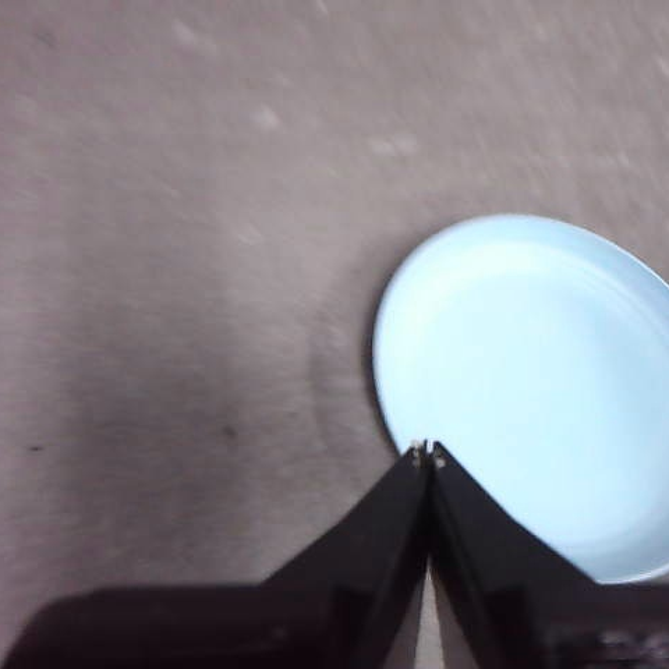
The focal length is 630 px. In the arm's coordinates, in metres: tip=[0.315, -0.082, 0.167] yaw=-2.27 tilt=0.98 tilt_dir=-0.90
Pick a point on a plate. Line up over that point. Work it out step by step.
Plate: at (533, 349)
Spot straight below the gripper: (319, 608)
Error right in the picture ≈ 0.105 m
Error up in the picture ≈ 0.138 m
Picture right, in the arm's axes = (cos(yaw), sin(yaw)) = (cos(-2.27), sin(-2.27)) = (-0.644, -0.765)
Picture up, in the arm's axes = (-sin(yaw), cos(yaw)) = (0.765, -0.644)
Move = error right · picture right + error up · picture up = 0.105 · (-0.644, -0.765) + 0.138 · (0.765, -0.644) = (0.038, -0.169) m
New position = tip + move = (0.315, -0.082) + (0.038, -0.169) = (0.353, -0.251) m
Distance to move = √(0.038² + (-0.169)²) = 0.173 m
Lined up before the move (within 0.02 m)? 0.173 ≥ 0.02, so no
